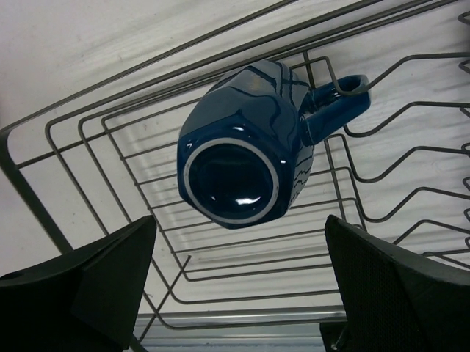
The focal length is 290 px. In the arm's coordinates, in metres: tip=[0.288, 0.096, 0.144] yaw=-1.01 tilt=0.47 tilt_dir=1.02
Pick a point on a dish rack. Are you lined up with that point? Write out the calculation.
Dish rack: at (89, 140)
Going straight down, the gripper lands at: (238, 215)
Offset right in the image ≈ -0.191 m
Offset up in the image ≈ -0.014 m, after correcting for the viewing angle (in raw pixels, the point is above the landing spot)
Image right, in the arm's axes = (cos(yaw), sin(yaw)) = (cos(-1.01), sin(-1.01)) = (0.532, -0.847)
Image up, in the arm's axes = (-sin(yaw), cos(yaw)) = (0.847, 0.532)
Move = offset right · image right + offset up · image up = -0.191 · (0.532, -0.847) + (-0.014) · (0.847, 0.532) = (-0.113, 0.154) m
Goal = tip + move = (0.288, 0.096) + (-0.113, 0.154) = (0.175, 0.250) m
Length of the move = √((-0.113)² + 0.154²) = 0.191 m
Lined up (within 0.02 m)? 0.191 ≥ 0.02, so no
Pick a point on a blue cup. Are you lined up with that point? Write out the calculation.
Blue cup: at (246, 172)
Going straight down, the gripper lands at: (238, 215)
Offset right in the image ≈ 0.005 m
Offset up in the image ≈ 0.027 m
Image right, in the arm's axes = (cos(yaw), sin(yaw)) = (cos(-1.01), sin(-1.01)) = (0.532, -0.847)
Image up, in the arm's axes = (-sin(yaw), cos(yaw)) = (0.847, 0.532)
Move = offset right · image right + offset up · image up = 0.005 · (0.532, -0.847) + 0.027 · (0.847, 0.532) = (0.026, 0.010) m
Goal = tip + move = (0.288, 0.096) + (0.026, 0.010) = (0.314, 0.106) m
Length of the move = √(0.026² + 0.010²) = 0.028 m
Lined up (within 0.02 m)? 0.028 ≥ 0.02, so no
